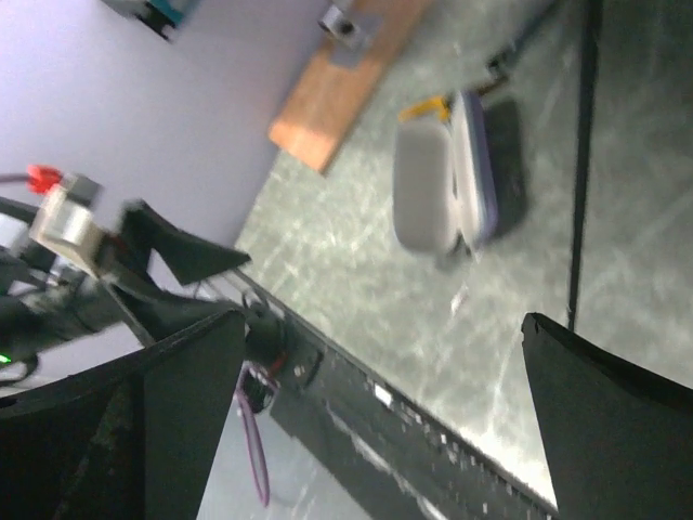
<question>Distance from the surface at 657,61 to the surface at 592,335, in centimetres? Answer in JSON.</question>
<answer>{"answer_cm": 27.5}</answer>
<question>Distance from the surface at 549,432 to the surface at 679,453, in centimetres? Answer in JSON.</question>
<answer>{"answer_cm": 6.0}</answer>
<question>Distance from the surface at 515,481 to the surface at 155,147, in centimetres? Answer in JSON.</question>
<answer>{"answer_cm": 72.9}</answer>
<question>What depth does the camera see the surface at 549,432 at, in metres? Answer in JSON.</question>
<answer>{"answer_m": 0.115}</answer>
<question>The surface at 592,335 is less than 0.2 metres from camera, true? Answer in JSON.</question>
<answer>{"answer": false}</answer>
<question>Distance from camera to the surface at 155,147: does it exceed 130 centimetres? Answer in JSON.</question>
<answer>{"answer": false}</answer>
